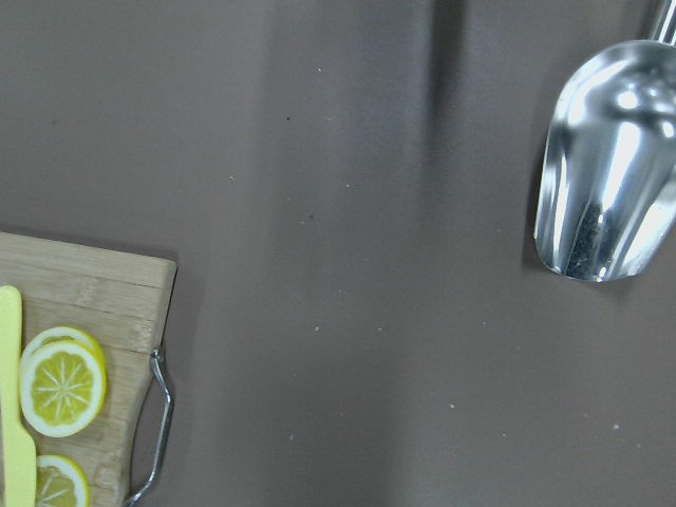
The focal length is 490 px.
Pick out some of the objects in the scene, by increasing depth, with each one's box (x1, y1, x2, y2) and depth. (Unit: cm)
metal scoop: [534, 0, 676, 282], 31.2 cm
yellow lemon slice: [20, 339, 107, 437], 31.8 cm
yellow plastic knife: [0, 285, 37, 507], 32.0 cm
yellow lemon slice: [35, 455, 90, 507], 32.0 cm
yellow lemon slice: [21, 326, 105, 368], 33.1 cm
wooden cutting board: [0, 232, 176, 507], 33.9 cm

